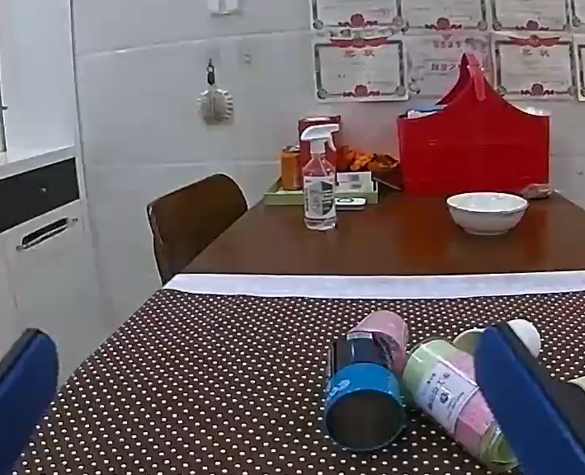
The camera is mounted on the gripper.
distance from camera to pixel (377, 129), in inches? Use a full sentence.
Pixel (377, 129) appears at a camera distance of 59.2 in.
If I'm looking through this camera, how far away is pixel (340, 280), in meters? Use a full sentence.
The distance from the camera to pixel (340, 280) is 0.794 m.
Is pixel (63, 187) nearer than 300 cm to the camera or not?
yes
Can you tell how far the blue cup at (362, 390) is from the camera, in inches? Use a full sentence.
Relative to the camera, the blue cup at (362, 390) sits at a depth of 15.6 in.
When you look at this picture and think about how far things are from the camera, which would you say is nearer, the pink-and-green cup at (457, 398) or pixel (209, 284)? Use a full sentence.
Between pixel (209, 284) and the pink-and-green cup at (457, 398), the nearer to the camera turns out to be the pink-and-green cup at (457, 398).
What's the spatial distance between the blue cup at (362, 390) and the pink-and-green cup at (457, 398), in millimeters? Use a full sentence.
The straight-line distance between the blue cup at (362, 390) and the pink-and-green cup at (457, 398) is 79 mm.
